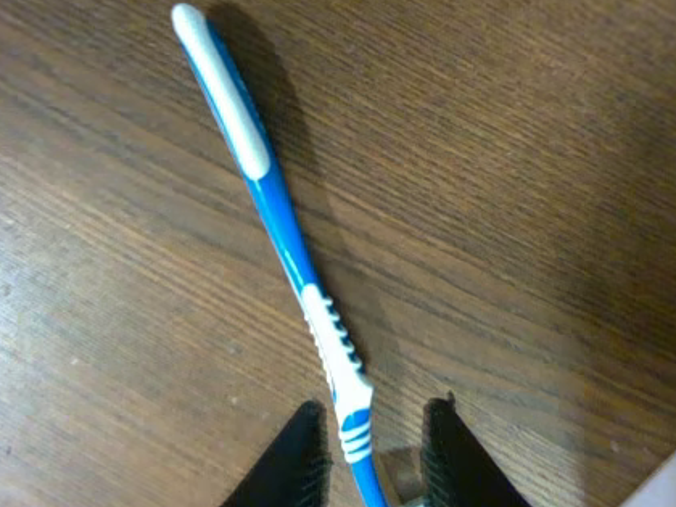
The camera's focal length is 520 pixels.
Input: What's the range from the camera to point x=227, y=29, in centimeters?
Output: 14.8 centimeters.
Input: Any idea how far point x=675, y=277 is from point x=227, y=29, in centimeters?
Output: 14.6 centimeters.
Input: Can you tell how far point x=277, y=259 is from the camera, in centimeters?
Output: 15.5 centimeters.
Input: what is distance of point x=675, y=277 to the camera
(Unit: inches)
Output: 5.6 inches.
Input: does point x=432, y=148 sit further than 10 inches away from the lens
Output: Nope.
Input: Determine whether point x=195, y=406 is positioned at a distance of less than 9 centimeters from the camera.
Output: Nope.
